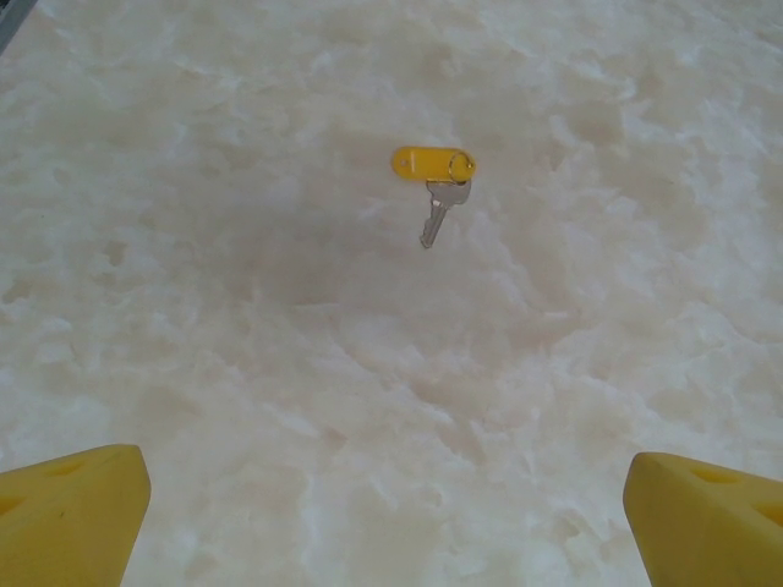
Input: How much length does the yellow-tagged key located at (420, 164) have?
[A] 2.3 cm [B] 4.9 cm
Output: B
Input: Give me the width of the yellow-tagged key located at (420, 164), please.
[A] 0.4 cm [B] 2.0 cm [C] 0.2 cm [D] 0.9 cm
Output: B
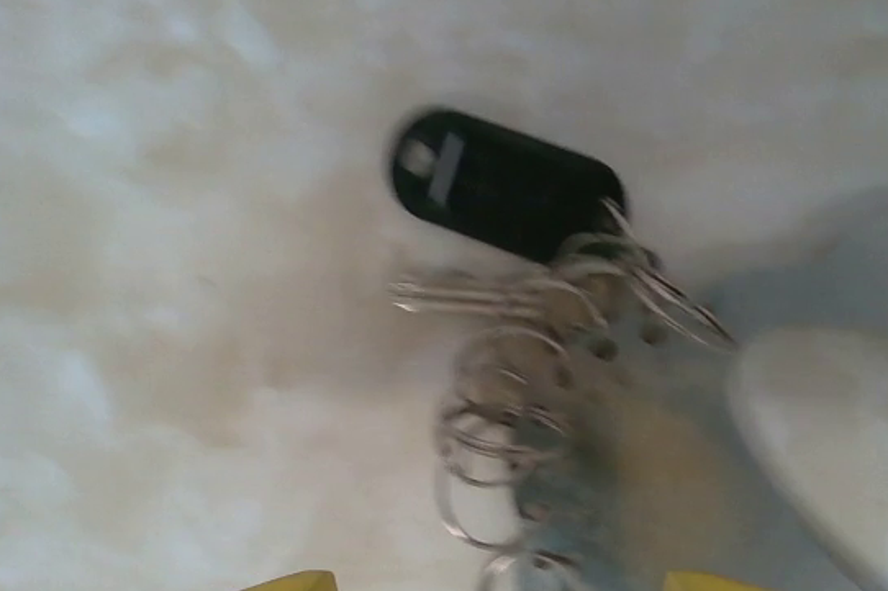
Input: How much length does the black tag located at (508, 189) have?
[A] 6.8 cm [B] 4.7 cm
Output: B
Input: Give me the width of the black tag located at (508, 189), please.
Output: 2.2 cm
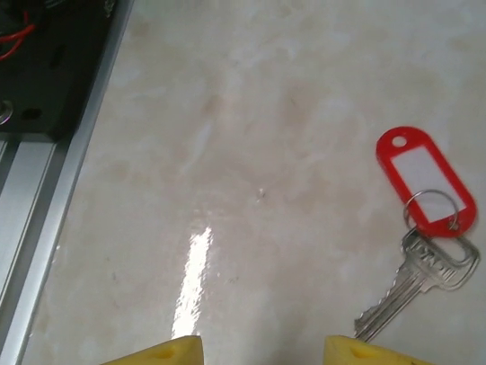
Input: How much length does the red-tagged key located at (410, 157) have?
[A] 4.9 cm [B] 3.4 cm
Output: A
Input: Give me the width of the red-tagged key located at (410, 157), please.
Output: 2.2 cm
